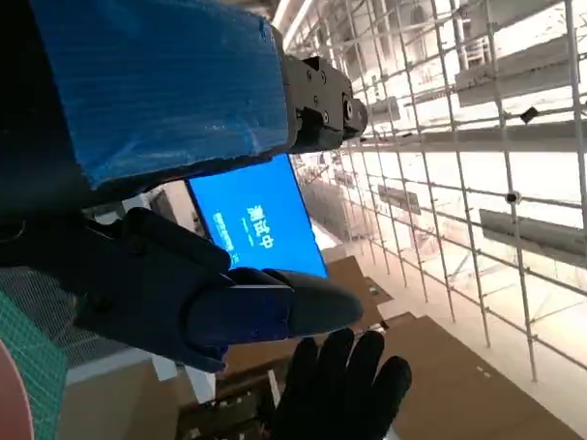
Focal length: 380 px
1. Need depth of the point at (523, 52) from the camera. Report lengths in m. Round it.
2.5
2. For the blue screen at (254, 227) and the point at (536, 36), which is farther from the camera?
point at (536, 36)
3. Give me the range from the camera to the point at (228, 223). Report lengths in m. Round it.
1.3
